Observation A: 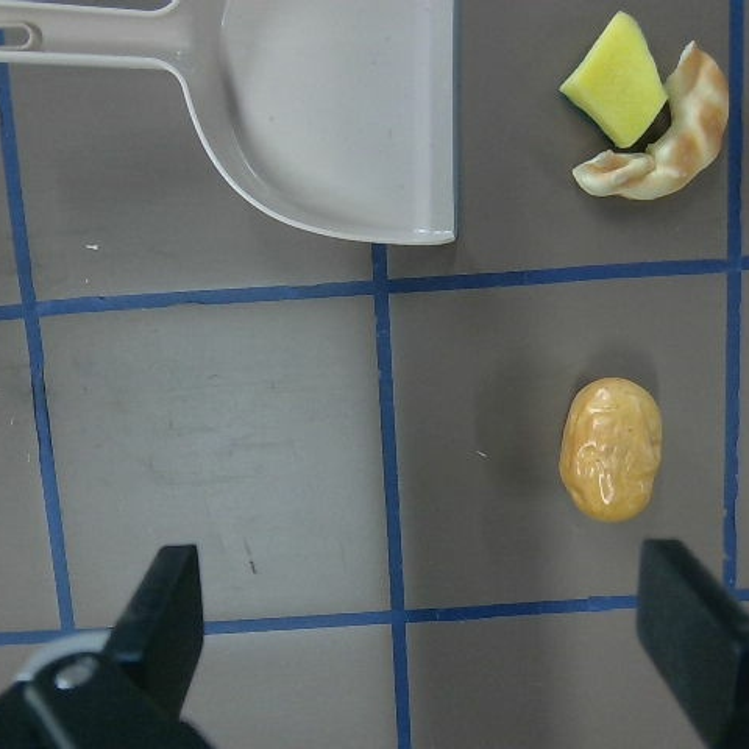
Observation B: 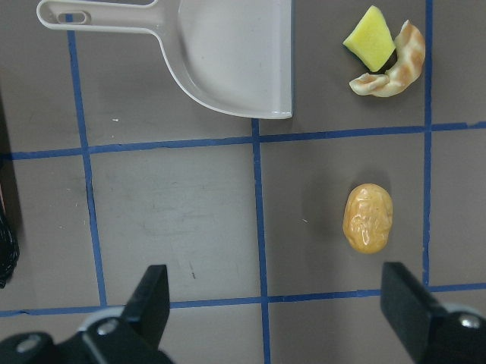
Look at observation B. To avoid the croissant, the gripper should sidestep left.
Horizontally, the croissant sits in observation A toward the right.
